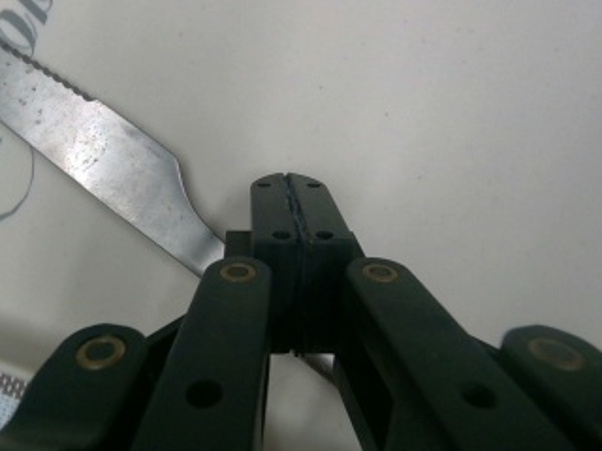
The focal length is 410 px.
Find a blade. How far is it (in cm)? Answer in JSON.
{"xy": [113, 158], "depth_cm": 10.6}
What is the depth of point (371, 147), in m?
0.108
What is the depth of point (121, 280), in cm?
10.8
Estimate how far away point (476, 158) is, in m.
0.109
